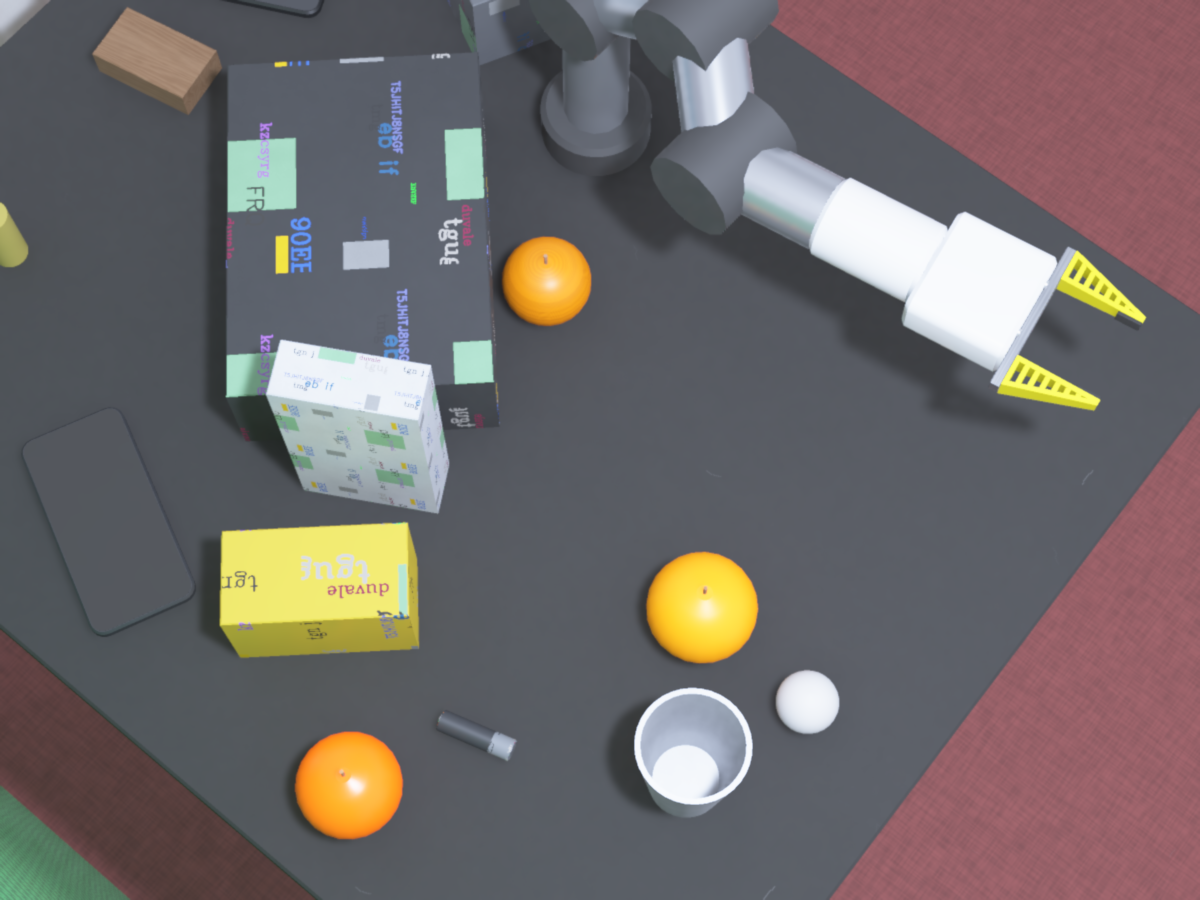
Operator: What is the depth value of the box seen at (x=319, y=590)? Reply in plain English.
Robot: Roughly 1.20 m.
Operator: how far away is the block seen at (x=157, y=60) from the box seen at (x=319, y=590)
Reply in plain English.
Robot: Roughly 0.44 m in a straight line.
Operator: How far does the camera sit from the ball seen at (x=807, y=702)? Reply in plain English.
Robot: About 1.22 m.
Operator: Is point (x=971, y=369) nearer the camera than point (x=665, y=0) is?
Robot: no
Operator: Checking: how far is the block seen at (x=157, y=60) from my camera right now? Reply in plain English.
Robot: 1.40 m or so.
